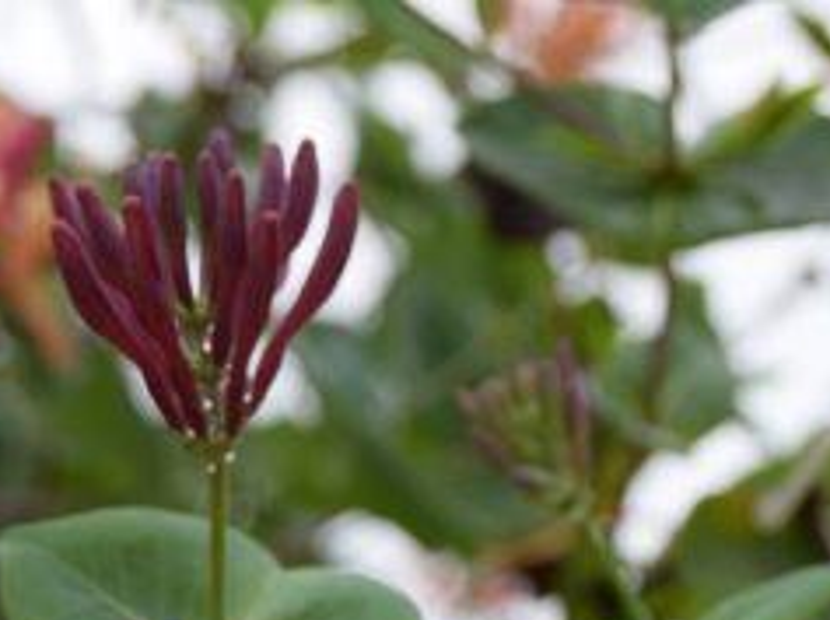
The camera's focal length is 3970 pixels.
* **the dark purple bud at (x=309, y=288) maximum length:** 3.4 centimetres
* **the dark purple bud at (x=309, y=288) depth (from camera):** 54.4 centimetres
